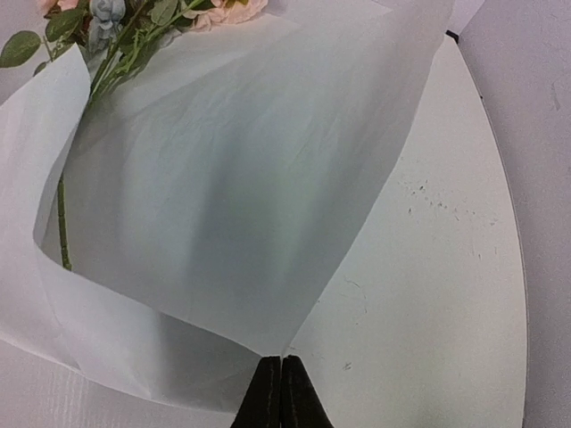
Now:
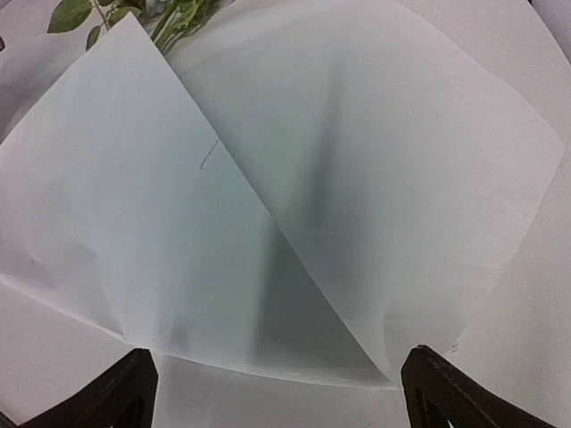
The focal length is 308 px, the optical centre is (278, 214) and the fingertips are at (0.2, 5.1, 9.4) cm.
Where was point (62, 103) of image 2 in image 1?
[8, 140]
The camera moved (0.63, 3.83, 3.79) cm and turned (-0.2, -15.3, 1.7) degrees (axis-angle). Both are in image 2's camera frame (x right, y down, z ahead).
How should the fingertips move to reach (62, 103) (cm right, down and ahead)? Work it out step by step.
Match in image 1: (8, 140)
Lens distortion: too large to triangulate
Depth ~ 21.0 cm
Right of the camera ~ -18.9 cm
Down from the camera ~ -9.6 cm
Offset = (right, down, depth) - fingertips = (-18.9, -9.6, 21.0) - (0.2, 5.1, 9.4) = (-19.1, -14.7, 11.6) cm
Would closing now pinch that exact spot? no
